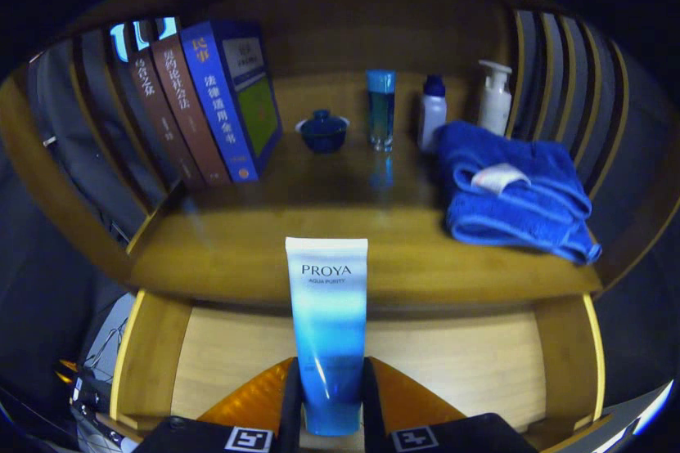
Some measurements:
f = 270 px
open wooden drawer (x, y) - (458, 352)
pixel of the folded blue towel - (511, 188)
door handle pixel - Door handle not visible.
blue bottle pixel - (380, 109)
blue-and-white cosmetic tube visible - Yes.
